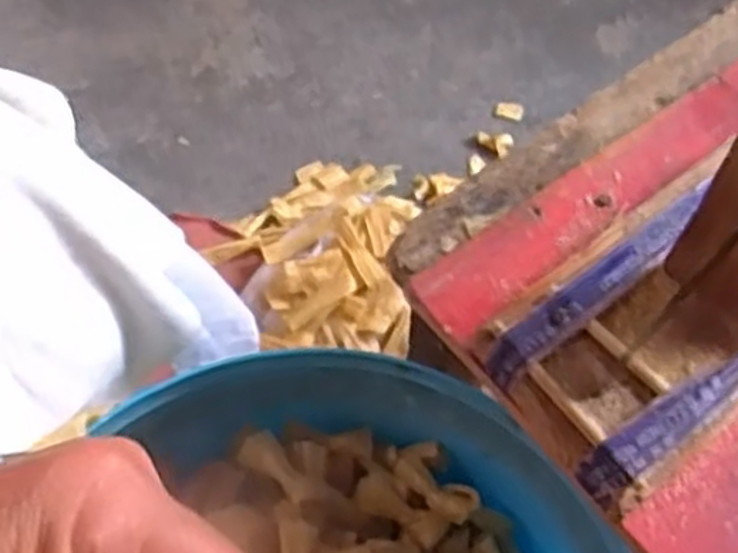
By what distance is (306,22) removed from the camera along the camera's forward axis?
1.070 meters

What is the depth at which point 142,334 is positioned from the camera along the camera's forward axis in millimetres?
487

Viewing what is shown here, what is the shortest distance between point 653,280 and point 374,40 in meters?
0.733

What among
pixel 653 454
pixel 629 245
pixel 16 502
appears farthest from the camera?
pixel 629 245

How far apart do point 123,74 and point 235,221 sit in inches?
8.70

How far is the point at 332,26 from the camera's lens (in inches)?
42.27

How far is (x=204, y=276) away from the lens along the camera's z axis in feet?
1.867

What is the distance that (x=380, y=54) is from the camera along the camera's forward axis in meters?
1.029

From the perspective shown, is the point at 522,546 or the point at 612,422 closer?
the point at 612,422

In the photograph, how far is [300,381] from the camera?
1.593ft

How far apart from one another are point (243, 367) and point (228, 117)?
1.870ft

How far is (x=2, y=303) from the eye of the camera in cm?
40.0

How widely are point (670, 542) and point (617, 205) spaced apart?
5.82 inches

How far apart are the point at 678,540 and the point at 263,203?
658 millimetres

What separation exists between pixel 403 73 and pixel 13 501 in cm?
85.0

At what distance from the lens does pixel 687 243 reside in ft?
1.159

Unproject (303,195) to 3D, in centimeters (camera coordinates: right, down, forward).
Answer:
(-6.4, -7.9, 93.2)

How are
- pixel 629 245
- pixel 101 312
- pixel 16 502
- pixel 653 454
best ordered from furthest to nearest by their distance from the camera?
pixel 101 312, pixel 629 245, pixel 653 454, pixel 16 502

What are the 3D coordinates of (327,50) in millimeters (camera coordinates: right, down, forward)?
(-45, -248, 1040)

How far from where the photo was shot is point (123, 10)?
3.498 ft

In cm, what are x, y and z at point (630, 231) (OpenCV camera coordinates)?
(10.7, -1.9, 38.4)

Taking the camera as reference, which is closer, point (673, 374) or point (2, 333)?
point (673, 374)
